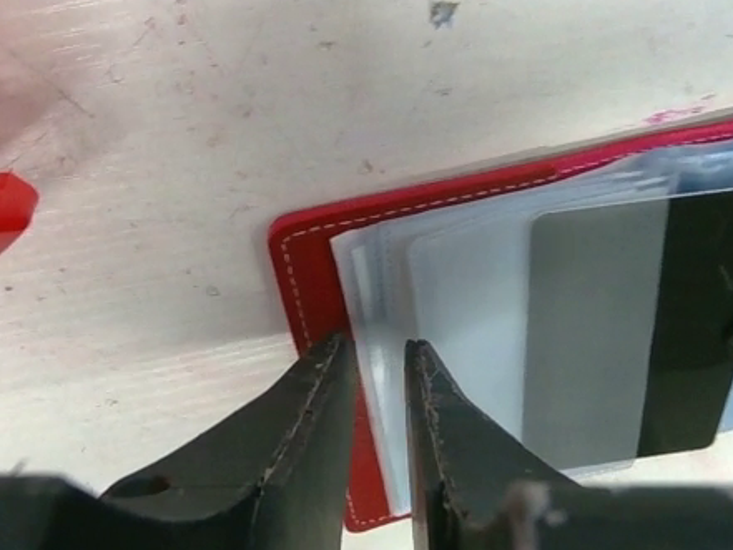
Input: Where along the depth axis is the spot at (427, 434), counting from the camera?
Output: 9.1 centimetres, roughly.
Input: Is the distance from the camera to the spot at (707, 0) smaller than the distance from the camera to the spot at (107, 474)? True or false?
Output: True.
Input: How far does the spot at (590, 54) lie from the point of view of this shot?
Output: It's 13.1 centimetres away.
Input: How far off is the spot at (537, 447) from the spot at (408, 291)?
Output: Around 6.8 centimetres, point to point.
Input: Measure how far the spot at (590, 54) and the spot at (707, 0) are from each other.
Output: Around 2.4 centimetres, point to point.
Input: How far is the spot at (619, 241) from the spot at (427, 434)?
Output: 8.1 centimetres
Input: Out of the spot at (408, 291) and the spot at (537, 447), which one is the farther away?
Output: The spot at (537, 447), by depth.
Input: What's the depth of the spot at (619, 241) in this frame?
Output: Depth: 15.2 centimetres.
